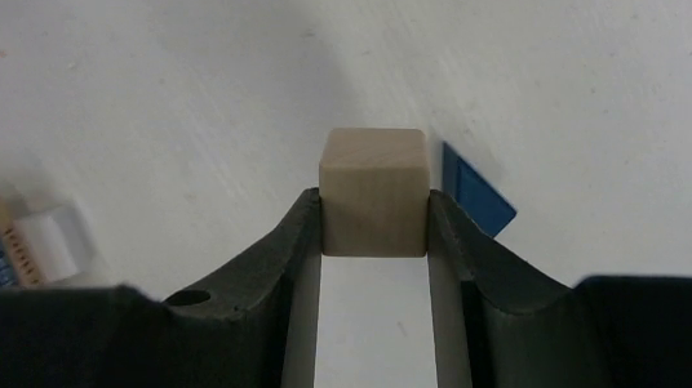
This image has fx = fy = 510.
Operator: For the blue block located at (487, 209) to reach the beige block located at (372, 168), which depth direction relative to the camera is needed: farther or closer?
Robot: closer
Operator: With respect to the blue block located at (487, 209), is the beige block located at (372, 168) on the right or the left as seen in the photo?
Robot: left
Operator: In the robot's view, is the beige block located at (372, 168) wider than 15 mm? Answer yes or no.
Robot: yes
